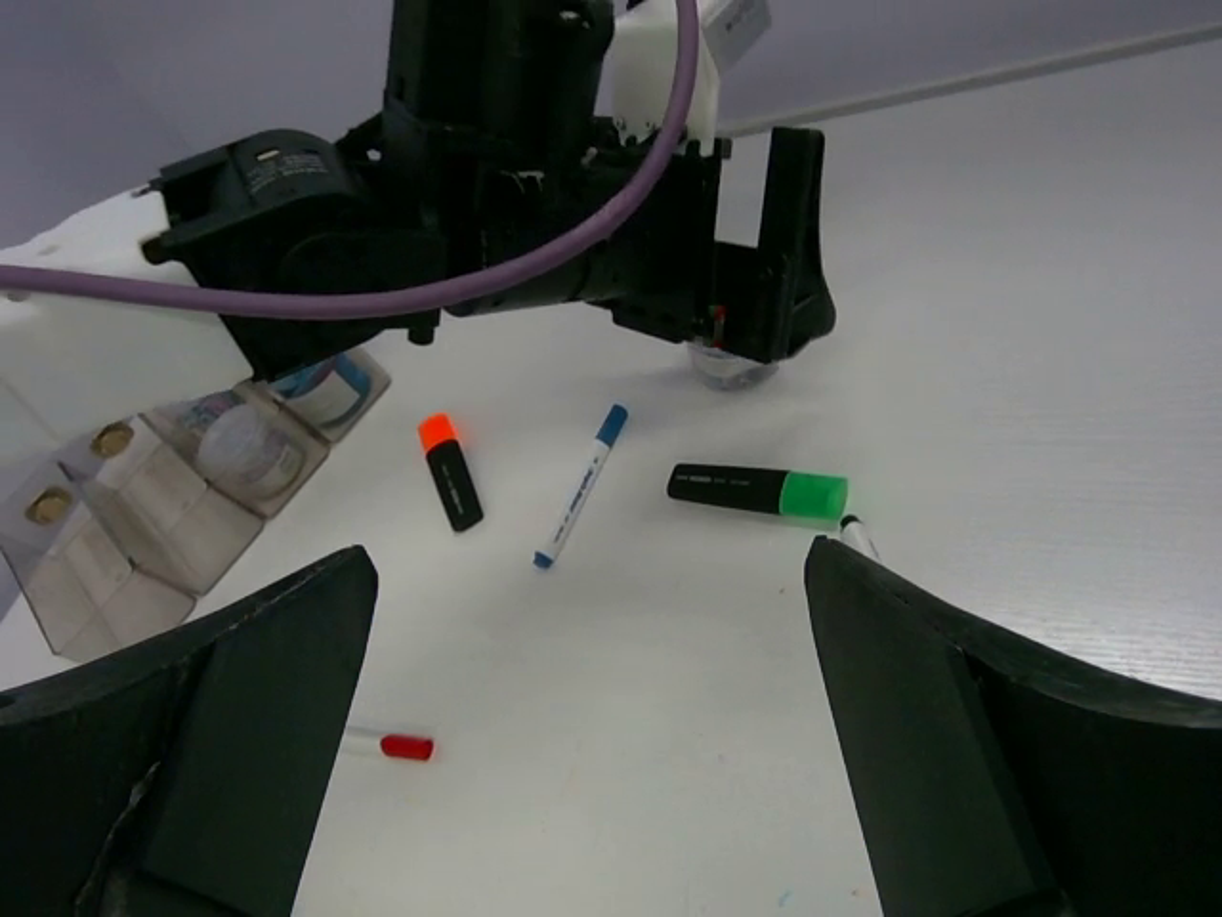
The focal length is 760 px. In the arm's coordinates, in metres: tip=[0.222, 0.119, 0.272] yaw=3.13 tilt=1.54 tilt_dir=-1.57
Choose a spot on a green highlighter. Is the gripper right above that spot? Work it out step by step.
Green highlighter: at (770, 491)
Where the gripper would land: (833, 832)
Gap right in the image ≈ 0.001 m
Gap up in the image ≈ 0.171 m
Image right, in the arm's axes = (cos(yaw), sin(yaw)) = (cos(3.13), sin(3.13)) = (-1.000, 0.012)
Image up, in the arm's axes = (-sin(yaw), cos(yaw)) = (-0.012, -1.000)
Move = gap right · image right + gap up · image up = 0.001 · (-1.000, 0.012) + 0.171 · (-0.012, -1.000) = (-0.003, -0.171) m
Target = tip + move = (0.222, 0.119) + (-0.003, -0.171) = (0.219, -0.052) m
Distance to move = √((-0.003)² + (-0.171)²) = 0.171 m
Lined up (within 0.02 m)? 0.171 ≥ 0.02, so no
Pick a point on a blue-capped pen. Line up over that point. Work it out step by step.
Blue-capped pen: at (617, 419)
Where the gripper would land: (833, 832)
Gap right in the image ≈ -0.093 m
Gap up in the image ≈ 0.263 m
Image right, in the arm's axes = (cos(yaw), sin(yaw)) = (cos(3.13), sin(3.13)) = (-1.000, 0.012)
Image up, in the arm's axes = (-sin(yaw), cos(yaw)) = (-0.012, -1.000)
Move = gap right · image right + gap up · image up = -0.093 · (-1.000, 0.012) + 0.263 · (-0.012, -1.000) = (0.090, -0.264) m
Target = tip + move = (0.222, 0.119) + (0.090, -0.264) = (0.312, -0.145) m
Distance to move = √(0.090² + (-0.264)²) = 0.279 m
Lined up before moving (within 0.02 m)? 0.279 ≥ 0.02, so no
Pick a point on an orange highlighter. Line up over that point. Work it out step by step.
Orange highlighter: at (451, 476)
Where the gripper would land: (833, 832)
Gap right in the image ≈ -0.216 m
Gap up in the image ≈ 0.247 m
Image right, in the arm's axes = (cos(yaw), sin(yaw)) = (cos(3.13), sin(3.13)) = (-1.000, 0.012)
Image up, in the arm's axes = (-sin(yaw), cos(yaw)) = (-0.012, -1.000)
Move = gap right · image right + gap up · image up = -0.216 · (-1.000, 0.012) + 0.247 · (-0.012, -1.000) = (0.213, -0.250) m
Target = tip + move = (0.222, 0.119) + (0.213, -0.250) = (0.435, -0.131) m
Distance to move = √(0.213² + (-0.250)²) = 0.328 m
Lined up before moving (within 0.02 m)? 0.328 ≥ 0.02, so no
